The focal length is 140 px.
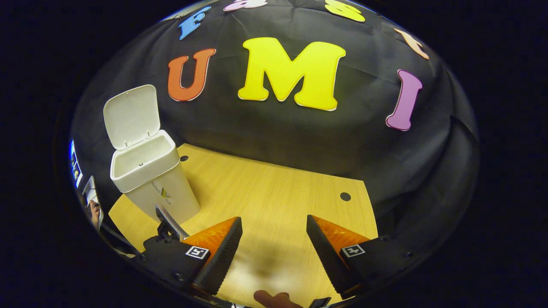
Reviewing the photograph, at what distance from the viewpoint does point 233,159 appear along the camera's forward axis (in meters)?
0.709

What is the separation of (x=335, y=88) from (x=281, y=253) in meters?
0.641

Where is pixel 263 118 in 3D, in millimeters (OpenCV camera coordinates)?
(-43, -178, 527)

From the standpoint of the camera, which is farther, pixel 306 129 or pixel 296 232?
pixel 306 129

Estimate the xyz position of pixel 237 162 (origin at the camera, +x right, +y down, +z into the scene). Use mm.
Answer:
(-191, 25, 694)

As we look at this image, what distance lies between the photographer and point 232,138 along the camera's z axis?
625 millimetres

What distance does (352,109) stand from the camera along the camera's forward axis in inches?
16.50

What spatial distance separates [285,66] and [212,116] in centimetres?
39.8

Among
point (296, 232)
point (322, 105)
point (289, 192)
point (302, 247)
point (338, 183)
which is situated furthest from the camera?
point (338, 183)

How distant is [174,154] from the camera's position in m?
0.263

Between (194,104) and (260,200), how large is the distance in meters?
0.588

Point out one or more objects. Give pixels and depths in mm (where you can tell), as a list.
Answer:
- bin (156,188)
- table (274,192): 547 mm

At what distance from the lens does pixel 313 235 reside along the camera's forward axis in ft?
0.387

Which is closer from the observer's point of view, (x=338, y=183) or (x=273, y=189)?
(x=273, y=189)

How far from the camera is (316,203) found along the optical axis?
51.5 centimetres

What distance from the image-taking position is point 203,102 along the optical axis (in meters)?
0.525

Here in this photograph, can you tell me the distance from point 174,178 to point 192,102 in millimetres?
471

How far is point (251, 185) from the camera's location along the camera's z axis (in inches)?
22.51
